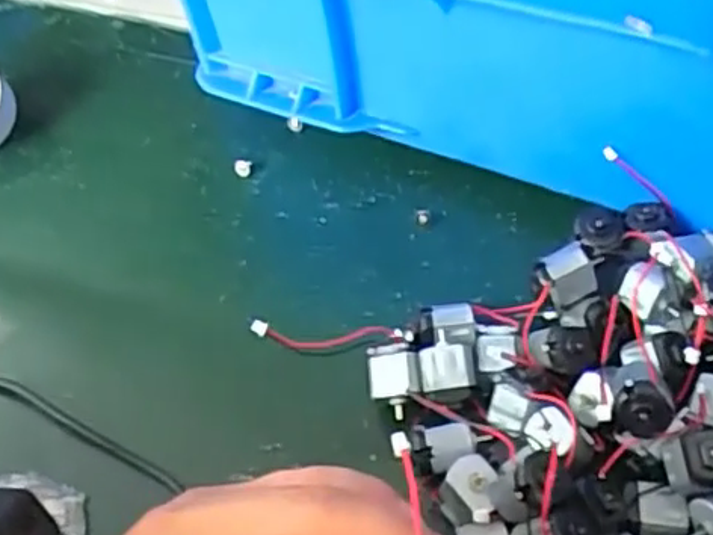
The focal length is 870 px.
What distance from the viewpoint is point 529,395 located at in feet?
0.977

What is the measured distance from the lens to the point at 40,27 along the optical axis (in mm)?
525

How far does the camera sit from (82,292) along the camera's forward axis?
1.307 ft

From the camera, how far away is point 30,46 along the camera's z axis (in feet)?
1.696

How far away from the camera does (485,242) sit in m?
0.371

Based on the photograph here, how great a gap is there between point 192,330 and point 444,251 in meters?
0.112

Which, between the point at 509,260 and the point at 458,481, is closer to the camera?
the point at 458,481

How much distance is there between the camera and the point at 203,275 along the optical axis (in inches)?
15.26

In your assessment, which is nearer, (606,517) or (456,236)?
(606,517)

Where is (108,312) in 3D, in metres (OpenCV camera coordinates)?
(-0.107, 0.019, 0.392)

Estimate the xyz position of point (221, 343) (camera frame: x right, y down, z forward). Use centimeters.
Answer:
(-5.5, 3.1, 36.9)

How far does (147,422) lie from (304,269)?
88 millimetres

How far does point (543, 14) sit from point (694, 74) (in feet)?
0.178

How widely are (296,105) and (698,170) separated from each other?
18.5cm

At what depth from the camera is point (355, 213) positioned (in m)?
0.398

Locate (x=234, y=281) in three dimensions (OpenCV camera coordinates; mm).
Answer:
(-51, 5, 379)

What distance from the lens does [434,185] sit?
39.5 cm

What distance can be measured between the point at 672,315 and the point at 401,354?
101mm

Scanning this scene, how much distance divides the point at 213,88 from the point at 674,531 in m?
0.292

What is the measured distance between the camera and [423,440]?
301 mm

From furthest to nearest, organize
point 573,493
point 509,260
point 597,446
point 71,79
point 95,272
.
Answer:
point 71,79
point 95,272
point 509,260
point 597,446
point 573,493

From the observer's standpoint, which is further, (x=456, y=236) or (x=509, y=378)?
(x=456, y=236)

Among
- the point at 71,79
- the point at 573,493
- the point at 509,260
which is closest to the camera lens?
the point at 573,493
